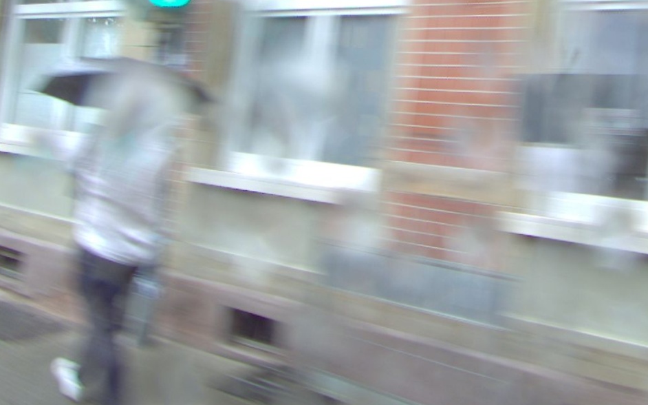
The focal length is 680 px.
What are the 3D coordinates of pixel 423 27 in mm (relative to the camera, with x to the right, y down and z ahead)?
(646, -1074, 4293)

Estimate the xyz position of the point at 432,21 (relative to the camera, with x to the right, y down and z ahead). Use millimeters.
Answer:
(695, -1099, 4230)

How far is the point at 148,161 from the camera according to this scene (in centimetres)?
375

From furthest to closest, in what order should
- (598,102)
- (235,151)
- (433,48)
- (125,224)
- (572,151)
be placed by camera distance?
(598,102) > (235,151) > (433,48) > (125,224) > (572,151)

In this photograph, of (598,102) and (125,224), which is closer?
(125,224)

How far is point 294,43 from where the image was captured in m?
5.86

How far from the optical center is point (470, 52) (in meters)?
4.07

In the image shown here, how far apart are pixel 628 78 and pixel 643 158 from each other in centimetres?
255

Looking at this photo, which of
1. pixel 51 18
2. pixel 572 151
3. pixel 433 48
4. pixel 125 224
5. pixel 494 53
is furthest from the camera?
pixel 51 18

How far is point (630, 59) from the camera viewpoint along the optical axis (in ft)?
21.2

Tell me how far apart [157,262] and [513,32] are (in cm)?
236

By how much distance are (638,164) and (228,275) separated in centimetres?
304

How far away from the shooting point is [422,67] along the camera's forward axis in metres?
4.24

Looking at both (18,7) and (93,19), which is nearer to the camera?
(93,19)

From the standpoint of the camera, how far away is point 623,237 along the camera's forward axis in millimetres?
3389

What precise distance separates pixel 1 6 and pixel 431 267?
5.95 m

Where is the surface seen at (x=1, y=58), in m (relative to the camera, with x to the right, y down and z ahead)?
(-3.26, -1.42, 7.58)

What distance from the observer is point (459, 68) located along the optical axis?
4.10 meters

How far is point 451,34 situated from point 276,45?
216 cm

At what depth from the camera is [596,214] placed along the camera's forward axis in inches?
147

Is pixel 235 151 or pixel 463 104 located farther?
pixel 235 151

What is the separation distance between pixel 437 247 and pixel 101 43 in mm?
4287

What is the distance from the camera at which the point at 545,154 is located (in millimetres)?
3239
